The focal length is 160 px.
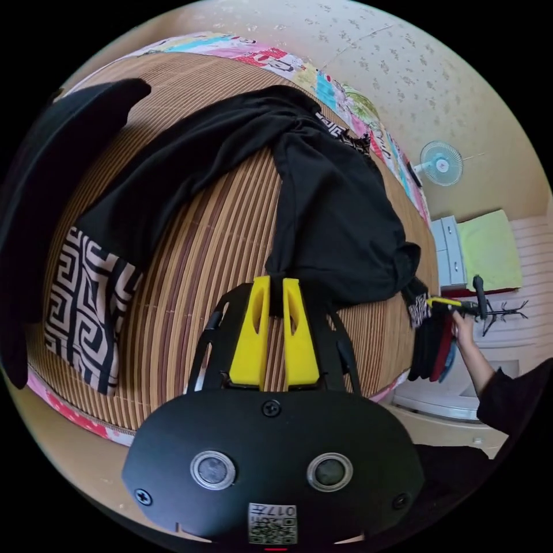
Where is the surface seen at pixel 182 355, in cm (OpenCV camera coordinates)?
(-8.7, 6.6, 12.5)

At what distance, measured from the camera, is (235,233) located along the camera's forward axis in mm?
162

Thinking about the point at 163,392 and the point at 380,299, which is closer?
the point at 163,392

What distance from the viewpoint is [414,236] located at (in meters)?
0.516

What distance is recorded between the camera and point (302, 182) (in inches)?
8.24

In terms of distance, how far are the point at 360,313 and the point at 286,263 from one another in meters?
0.183

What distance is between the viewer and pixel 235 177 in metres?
0.168

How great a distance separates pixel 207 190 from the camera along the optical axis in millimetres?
150

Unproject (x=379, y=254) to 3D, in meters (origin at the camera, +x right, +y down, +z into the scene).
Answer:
(0.194, -0.054, 0.273)

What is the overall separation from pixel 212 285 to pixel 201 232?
53 millimetres

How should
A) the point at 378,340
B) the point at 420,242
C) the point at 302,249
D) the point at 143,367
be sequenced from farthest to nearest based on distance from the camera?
the point at 420,242 > the point at 378,340 > the point at 302,249 > the point at 143,367

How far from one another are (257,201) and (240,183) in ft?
0.104

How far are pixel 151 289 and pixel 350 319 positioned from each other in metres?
0.275

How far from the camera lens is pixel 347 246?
249 mm

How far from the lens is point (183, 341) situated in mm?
127

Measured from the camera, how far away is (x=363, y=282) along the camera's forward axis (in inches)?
10.07

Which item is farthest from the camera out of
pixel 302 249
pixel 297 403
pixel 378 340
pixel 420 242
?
pixel 420 242

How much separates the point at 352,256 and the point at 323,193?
11.4 cm

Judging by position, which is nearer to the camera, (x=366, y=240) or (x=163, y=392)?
(x=163, y=392)

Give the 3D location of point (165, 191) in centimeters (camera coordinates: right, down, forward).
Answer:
(-10.9, -8.7, 11.9)

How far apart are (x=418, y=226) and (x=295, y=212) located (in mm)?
796

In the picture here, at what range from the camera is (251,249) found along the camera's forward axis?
0.169 metres

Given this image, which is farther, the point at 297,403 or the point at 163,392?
the point at 163,392
